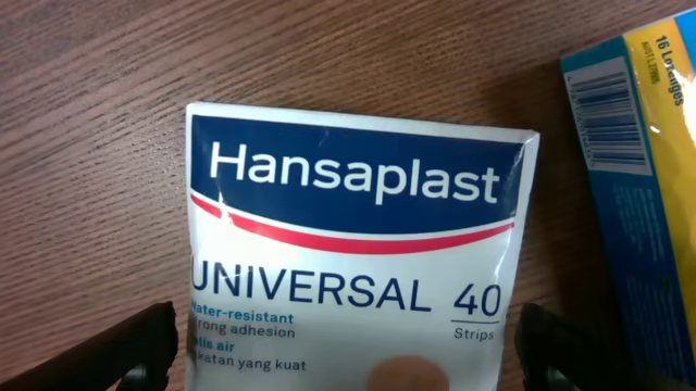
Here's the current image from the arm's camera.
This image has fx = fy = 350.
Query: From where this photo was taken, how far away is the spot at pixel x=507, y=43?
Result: Around 111 mm.
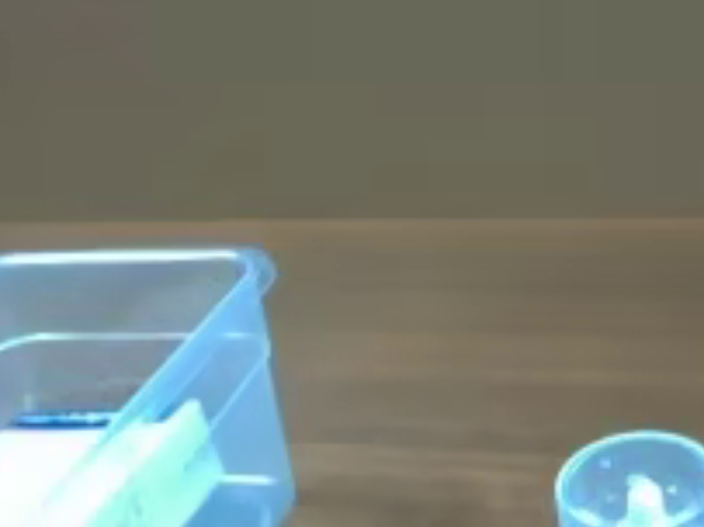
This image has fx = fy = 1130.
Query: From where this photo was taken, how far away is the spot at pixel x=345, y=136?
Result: Around 668 mm.
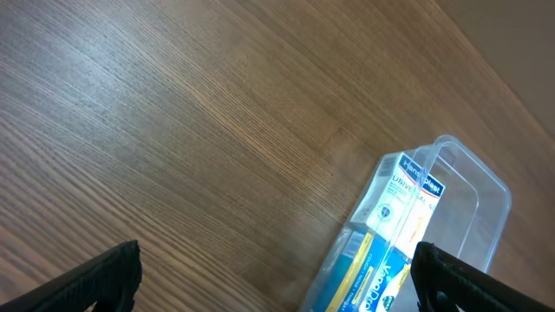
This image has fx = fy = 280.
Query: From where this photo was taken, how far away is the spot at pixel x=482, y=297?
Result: Around 63 mm.
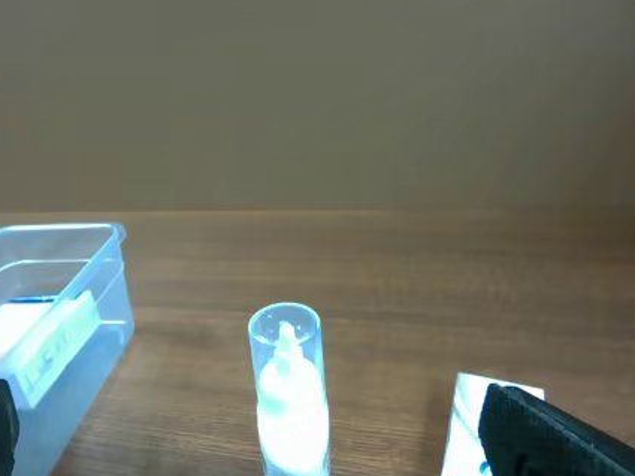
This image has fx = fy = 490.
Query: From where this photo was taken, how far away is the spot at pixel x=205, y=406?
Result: Around 334 mm.
